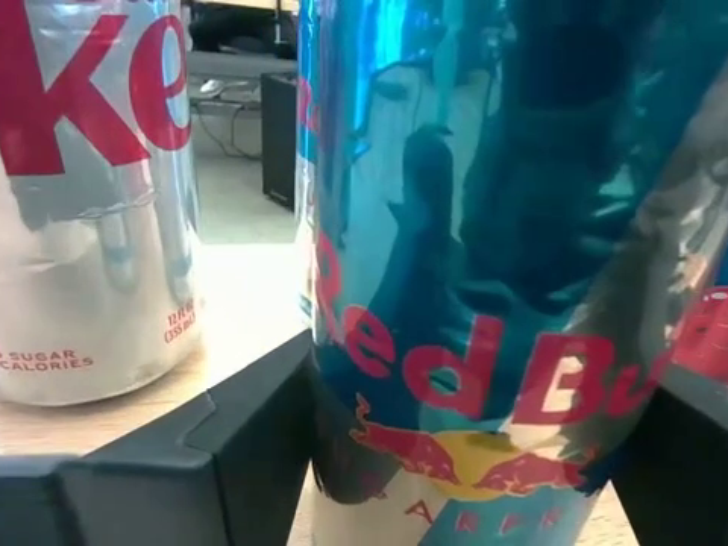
- Were the Diet Coke can at (61,199) exchanged with an item placed at the very middle of the picture, in which direction, right or left, would the Diet Coke can at (61,199) be carried?
- Right.
- If the Diet Coke can at (61,199) and the blue Red Bull can at (478,305) traded places in a tray, with the Diet Coke can at (61,199) moving to where the blue Red Bull can at (478,305) is, which way in the image would the Diet Coke can at (61,199) move, left or right?
- Right.
- If this image were split down the middle into two tiles, which tile would hold the blue Red Bull can at (478,305), right or left?
- Right.
